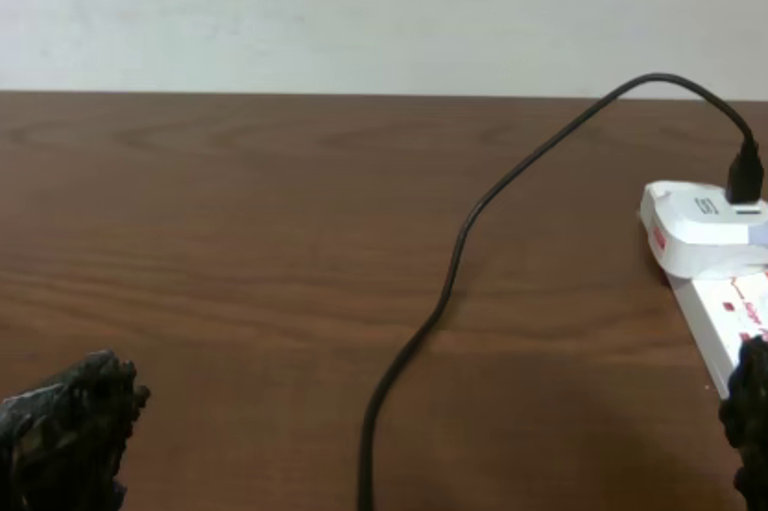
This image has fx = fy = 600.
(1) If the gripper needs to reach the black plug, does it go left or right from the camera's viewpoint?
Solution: right
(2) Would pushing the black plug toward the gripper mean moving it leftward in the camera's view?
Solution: yes
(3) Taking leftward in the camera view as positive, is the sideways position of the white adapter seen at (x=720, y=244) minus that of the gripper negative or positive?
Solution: negative
